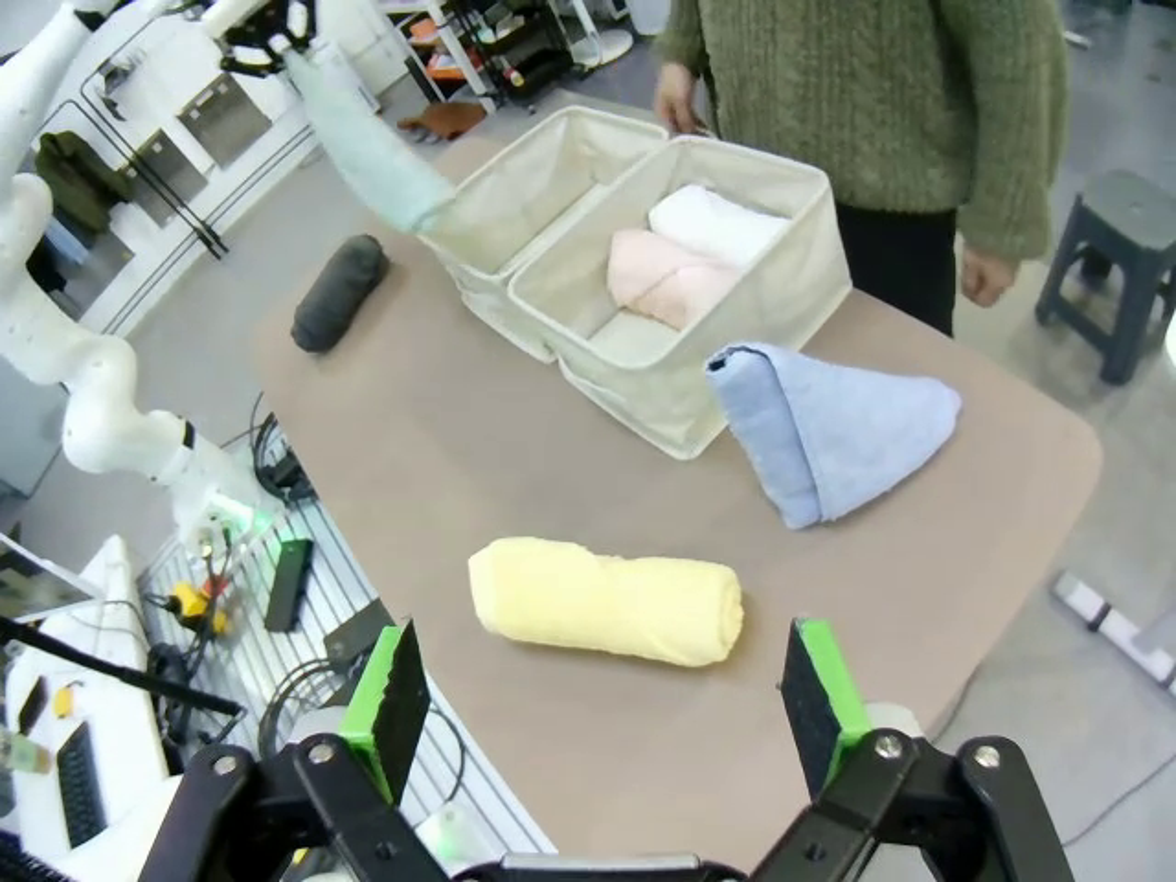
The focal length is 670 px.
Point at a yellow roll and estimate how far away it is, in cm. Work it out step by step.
Pixel: (607, 603)
Endpoints: (598, 651), (610, 557)
Apparent size = sqrt((610 - 598)^2 + (651 - 557)^2) = 95 px
Physical size ≈ 7.9 cm
Distance = focal length * physical size / apparent size = 670 * 7.9 / 95 = 55.7 cm
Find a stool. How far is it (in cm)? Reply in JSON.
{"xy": [1103, 241], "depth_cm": 113.6}
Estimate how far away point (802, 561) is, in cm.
54.4
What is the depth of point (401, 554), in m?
0.71
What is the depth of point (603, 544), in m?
0.63
